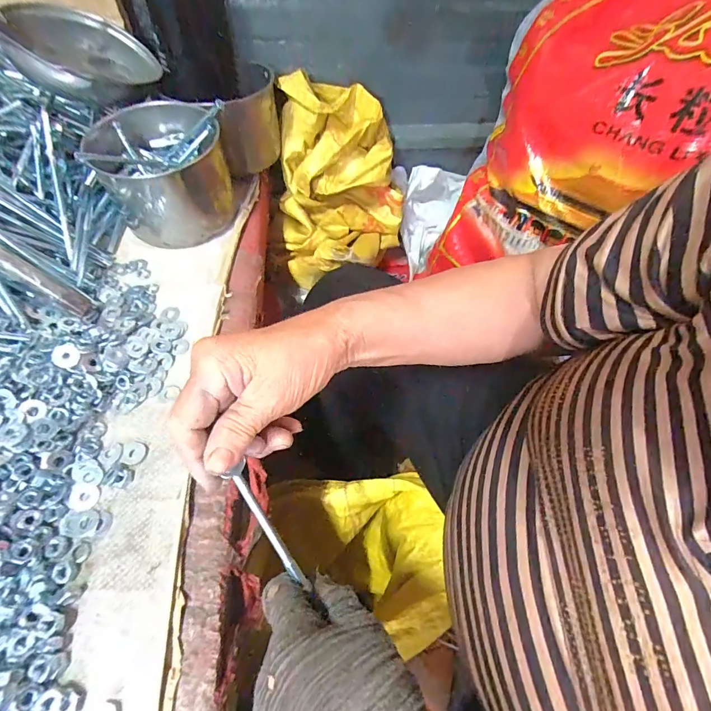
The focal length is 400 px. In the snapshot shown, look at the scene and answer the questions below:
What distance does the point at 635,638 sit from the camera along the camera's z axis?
173mm

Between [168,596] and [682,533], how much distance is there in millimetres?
298

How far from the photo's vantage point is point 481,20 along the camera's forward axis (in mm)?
504

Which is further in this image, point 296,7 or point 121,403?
point 296,7

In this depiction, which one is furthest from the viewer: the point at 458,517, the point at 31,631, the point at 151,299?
the point at 151,299

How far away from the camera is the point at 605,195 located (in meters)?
0.40

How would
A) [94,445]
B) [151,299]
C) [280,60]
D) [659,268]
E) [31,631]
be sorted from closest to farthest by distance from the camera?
[659,268], [31,631], [94,445], [151,299], [280,60]

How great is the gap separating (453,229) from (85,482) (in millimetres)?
500

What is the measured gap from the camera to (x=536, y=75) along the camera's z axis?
1.400 ft

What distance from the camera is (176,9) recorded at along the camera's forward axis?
1.344 feet

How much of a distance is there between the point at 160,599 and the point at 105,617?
0.03m

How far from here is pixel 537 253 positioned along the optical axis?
0.34 meters

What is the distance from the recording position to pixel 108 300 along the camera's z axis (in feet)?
1.31

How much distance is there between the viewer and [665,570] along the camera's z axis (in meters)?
0.17

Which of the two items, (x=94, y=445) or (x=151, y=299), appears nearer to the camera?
(x=94, y=445)

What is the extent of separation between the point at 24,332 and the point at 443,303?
35.6cm

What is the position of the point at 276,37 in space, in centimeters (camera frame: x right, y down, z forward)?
(-9.7, -39.0, 49.0)

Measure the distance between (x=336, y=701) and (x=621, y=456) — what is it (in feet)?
0.62

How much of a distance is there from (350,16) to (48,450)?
57.0 centimetres

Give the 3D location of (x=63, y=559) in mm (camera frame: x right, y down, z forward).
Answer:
(-204, 142, 279)

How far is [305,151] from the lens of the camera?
0.55 meters

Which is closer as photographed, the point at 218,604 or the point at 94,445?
the point at 218,604

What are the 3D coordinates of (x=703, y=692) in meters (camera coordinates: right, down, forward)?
(0.133, 0.129, 0.153)
